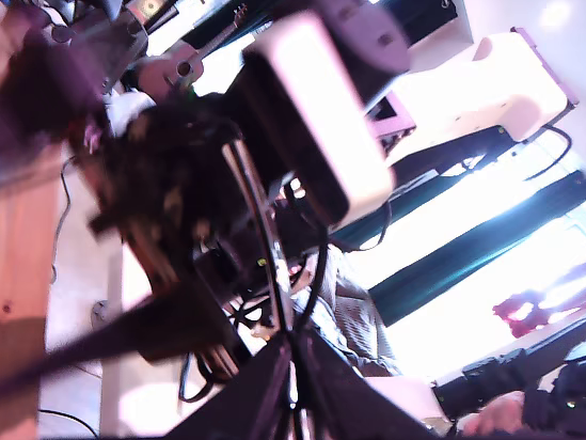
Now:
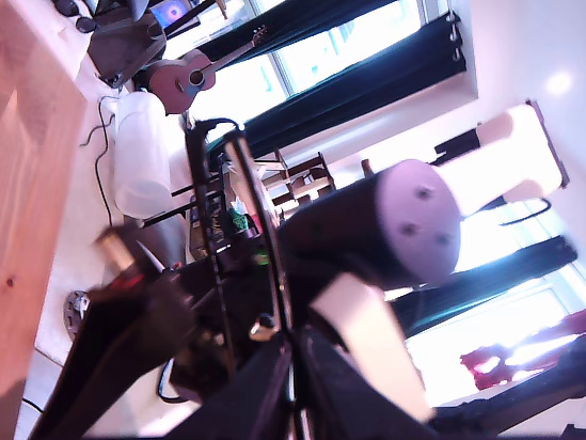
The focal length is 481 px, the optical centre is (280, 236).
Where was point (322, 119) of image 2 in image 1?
hidden
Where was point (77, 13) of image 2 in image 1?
[50, 22]
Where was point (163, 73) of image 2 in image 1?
[151, 70]
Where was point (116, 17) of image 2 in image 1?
[94, 21]
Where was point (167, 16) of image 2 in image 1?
[144, 11]
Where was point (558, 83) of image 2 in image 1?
[555, 13]
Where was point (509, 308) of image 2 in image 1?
[535, 251]
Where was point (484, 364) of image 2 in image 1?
[517, 312]
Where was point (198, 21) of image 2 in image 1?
[176, 11]
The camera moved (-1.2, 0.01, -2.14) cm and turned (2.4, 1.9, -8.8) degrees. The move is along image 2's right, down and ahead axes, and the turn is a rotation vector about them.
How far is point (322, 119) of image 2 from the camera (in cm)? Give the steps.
In image 1: hidden, so can't triangulate
Depth ≈ 393.2 cm
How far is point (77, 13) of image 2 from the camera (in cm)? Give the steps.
In image 1: (50, 22)
Lens distortion: small
With the camera's turn undone = (50, 22) rotated by (-2.4, -1.9, 8.8) degrees = (69, 9)
Disparity in x = 69 - 77 = -8 px, too small to triangulate
Depth ≈ 125.6 cm
